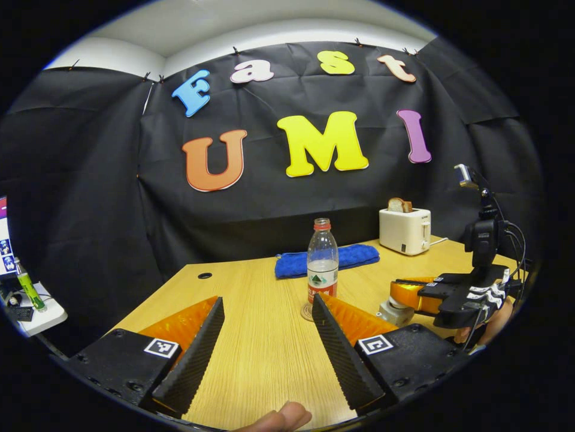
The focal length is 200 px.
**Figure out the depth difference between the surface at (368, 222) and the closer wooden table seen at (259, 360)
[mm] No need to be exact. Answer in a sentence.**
Depth difference is 537 millimetres.

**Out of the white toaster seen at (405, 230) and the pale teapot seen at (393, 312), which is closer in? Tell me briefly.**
The pale teapot, by the look of it.

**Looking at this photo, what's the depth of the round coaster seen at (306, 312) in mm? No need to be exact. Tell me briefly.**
Somewhere near 342 millimetres.

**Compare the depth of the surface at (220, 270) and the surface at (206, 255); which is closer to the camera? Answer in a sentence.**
The surface at (220, 270) is nearer the lens.

